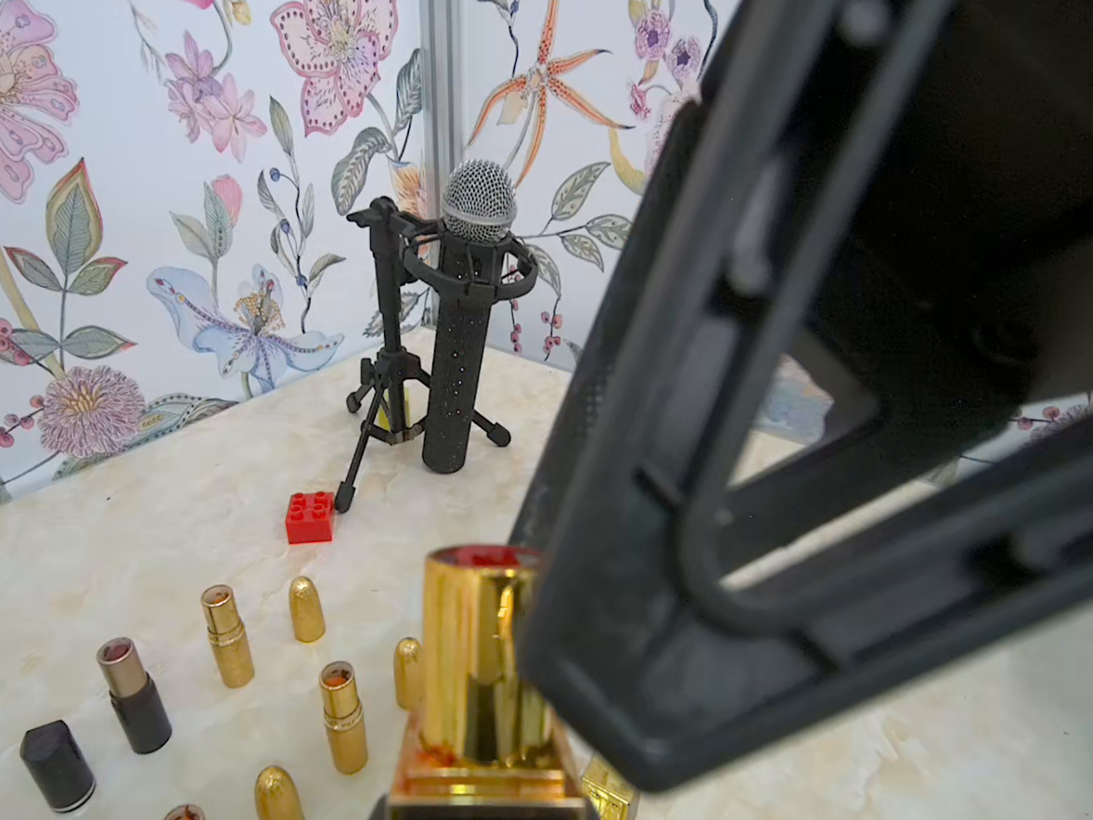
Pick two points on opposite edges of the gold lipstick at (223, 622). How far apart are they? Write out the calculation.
Actual span: about 6.0 cm
Edge pixels: (212, 586), (243, 685)
Span in pixels = sqrt((243 - 212)^2 + (685 - 586)^2) = 104 px
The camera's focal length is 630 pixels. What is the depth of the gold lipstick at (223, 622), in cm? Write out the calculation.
Depth = focal length * actual span / span in pixels = 630 * 6.0 / 104 = 36.3 cm
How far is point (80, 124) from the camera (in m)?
0.50
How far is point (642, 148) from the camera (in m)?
0.66
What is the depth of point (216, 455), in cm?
57.1
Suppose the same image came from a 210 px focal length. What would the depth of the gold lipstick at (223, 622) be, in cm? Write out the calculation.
Depth = focal length * actual span / span in pixels = 210 * 6.0 / 104 = 12.1 cm
